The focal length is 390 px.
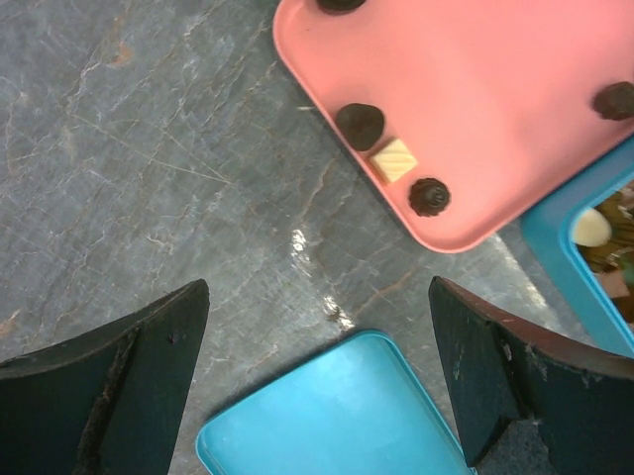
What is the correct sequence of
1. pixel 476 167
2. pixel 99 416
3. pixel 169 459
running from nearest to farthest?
1. pixel 99 416
2. pixel 169 459
3. pixel 476 167

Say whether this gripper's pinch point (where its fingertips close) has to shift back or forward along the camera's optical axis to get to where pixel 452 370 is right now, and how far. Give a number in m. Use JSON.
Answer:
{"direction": "back", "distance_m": 0.025}

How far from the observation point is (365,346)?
30.7 cm

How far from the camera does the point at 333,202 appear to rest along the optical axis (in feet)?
0.963

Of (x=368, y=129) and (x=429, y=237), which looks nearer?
(x=368, y=129)

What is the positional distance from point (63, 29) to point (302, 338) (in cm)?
29.1

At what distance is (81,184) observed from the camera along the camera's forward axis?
0.971ft

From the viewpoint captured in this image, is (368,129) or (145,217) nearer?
(368,129)

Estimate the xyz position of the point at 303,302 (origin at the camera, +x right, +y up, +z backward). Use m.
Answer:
(-0.015, -0.050, -0.306)

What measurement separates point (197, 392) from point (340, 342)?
126 mm

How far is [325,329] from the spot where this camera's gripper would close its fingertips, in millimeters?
168

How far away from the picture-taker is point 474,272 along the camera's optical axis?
0.299m

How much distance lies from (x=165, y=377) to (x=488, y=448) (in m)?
0.088

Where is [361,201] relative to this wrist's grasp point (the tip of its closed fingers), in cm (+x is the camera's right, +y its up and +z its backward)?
(3.0, 4.7, -14.4)

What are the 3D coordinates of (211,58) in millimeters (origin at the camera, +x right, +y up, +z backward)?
(-81, 131, -280)

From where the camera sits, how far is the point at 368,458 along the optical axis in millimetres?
321

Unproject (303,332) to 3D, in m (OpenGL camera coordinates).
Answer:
(-0.015, -0.074, -0.309)

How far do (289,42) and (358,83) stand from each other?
2.22 inches

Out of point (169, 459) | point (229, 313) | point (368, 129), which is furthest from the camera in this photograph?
point (229, 313)

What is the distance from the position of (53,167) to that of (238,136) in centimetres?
14.5

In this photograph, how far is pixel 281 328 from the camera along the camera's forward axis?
309mm

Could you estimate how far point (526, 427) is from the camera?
3.14 inches

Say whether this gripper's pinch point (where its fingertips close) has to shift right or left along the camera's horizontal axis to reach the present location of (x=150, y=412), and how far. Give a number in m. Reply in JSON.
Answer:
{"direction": "left", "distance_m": 0.043}

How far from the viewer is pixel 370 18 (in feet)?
0.889

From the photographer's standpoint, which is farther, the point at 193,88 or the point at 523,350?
the point at 193,88

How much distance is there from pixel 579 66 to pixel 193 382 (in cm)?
37.9

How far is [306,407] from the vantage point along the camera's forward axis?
315mm
